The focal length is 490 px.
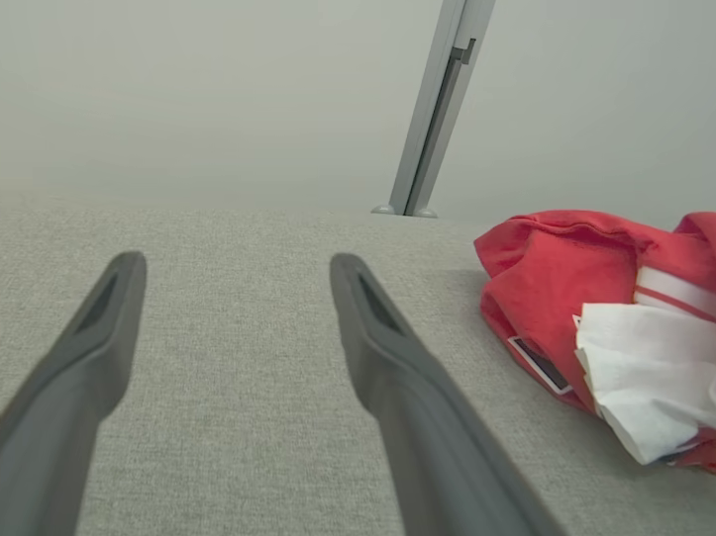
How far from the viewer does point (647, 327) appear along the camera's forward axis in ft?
0.89

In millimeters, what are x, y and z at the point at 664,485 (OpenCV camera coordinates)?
(146, 105, 269)

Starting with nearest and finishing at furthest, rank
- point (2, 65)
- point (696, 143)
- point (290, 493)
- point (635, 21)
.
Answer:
point (290, 493) → point (2, 65) → point (635, 21) → point (696, 143)

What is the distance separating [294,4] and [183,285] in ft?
1.55

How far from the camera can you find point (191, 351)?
26.3cm

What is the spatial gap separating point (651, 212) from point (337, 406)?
2.707 ft

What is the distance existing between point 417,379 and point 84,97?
28.27 inches

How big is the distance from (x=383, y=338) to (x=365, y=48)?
66.2cm

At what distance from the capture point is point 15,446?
0.06 metres

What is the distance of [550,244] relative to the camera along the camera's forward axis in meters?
0.32

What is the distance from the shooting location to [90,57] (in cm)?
58.9

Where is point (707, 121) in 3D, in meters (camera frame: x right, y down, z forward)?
(0.524, -0.226, 0.824)

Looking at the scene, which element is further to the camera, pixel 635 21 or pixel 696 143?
pixel 696 143

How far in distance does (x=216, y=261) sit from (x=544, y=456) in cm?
23.0

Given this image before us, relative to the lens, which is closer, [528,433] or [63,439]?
[63,439]

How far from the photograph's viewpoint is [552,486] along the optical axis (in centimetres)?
25.2

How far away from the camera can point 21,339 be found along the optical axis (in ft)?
0.79

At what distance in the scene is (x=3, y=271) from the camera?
285mm

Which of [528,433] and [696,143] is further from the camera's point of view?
[696,143]

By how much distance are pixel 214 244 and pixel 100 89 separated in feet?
1.39

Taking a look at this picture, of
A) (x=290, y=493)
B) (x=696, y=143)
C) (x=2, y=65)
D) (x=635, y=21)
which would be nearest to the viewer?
(x=290, y=493)

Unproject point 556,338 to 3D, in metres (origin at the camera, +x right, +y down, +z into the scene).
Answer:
(0.109, 0.039, 0.303)

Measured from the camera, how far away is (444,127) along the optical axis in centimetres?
75.2
